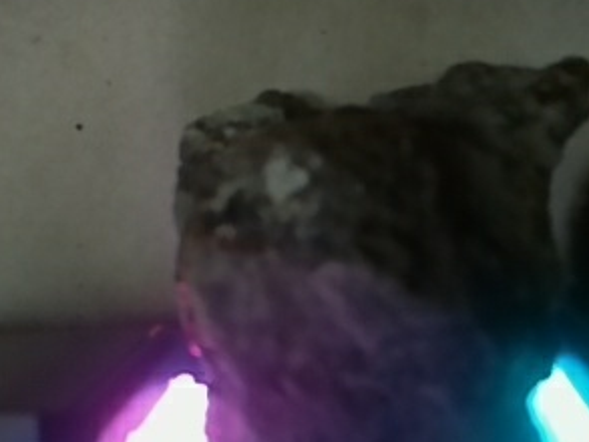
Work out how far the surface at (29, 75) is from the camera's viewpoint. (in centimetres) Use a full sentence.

Relative to the camera, the surface at (29, 75) sits at a depth of 7.0 cm.

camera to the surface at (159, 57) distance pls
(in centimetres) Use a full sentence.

The depth of the surface at (159, 57) is 6.9 cm.

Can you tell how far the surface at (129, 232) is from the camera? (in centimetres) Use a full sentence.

The depth of the surface at (129, 232) is 7.2 cm.

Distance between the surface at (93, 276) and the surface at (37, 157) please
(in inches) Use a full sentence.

The real-world distance between the surface at (93, 276) and the surface at (37, 157) is approximately 0.6 in.

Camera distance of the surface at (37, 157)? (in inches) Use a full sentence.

The surface at (37, 157) is at a depth of 2.8 in.

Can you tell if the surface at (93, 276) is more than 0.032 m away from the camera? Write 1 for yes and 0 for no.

1

